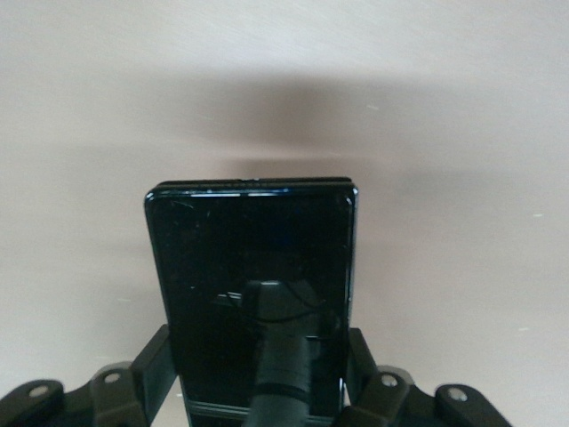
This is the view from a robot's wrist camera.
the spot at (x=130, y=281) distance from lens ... 23.1 cm
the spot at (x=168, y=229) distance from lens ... 11.5 cm
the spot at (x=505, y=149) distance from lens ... 18.6 cm
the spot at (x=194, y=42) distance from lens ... 17.0 cm
